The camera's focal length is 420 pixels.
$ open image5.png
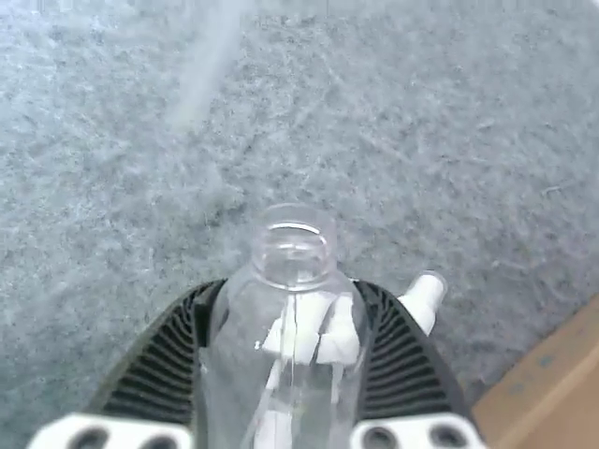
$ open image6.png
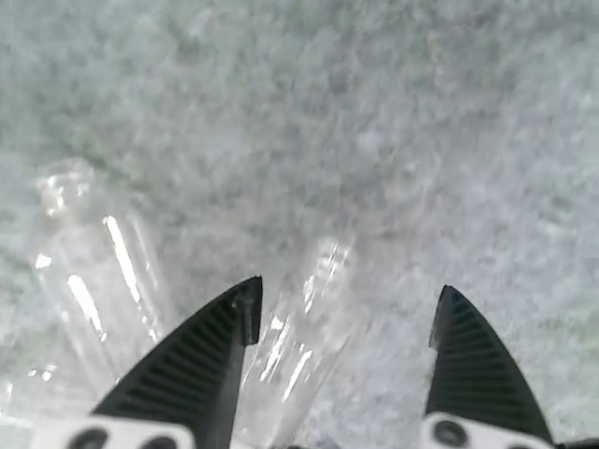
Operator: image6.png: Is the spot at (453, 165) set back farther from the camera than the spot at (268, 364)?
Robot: no
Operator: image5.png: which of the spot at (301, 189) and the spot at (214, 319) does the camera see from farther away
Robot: The spot at (301, 189), I'd say.
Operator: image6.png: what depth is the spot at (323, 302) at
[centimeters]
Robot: Roughly 19.6 cm from the viewpoint.
